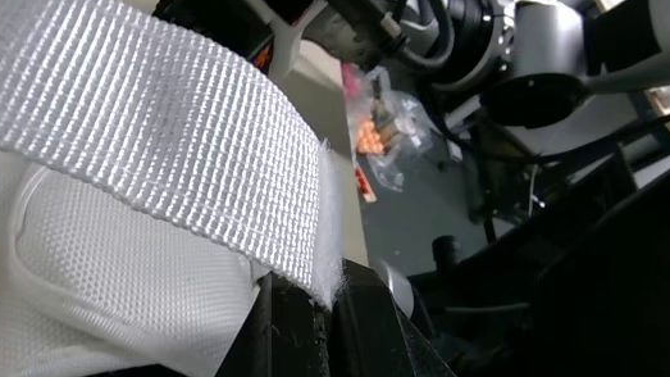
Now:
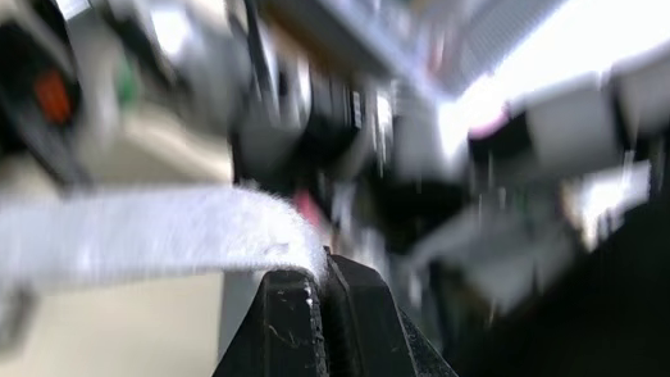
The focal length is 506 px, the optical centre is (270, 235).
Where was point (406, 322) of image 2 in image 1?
on the gripper
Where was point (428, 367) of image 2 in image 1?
on the gripper
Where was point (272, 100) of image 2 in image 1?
[409, 24]
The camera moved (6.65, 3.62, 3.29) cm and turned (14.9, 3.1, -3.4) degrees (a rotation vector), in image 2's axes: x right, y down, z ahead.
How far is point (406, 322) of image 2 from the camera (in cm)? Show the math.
Match in image 1: it moves with the camera, so can't triangulate
Estimated depth ≈ 7.2 cm
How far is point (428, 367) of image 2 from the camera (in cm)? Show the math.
Match in image 1: it moves with the camera, so can't triangulate
Estimated depth ≈ 6.6 cm
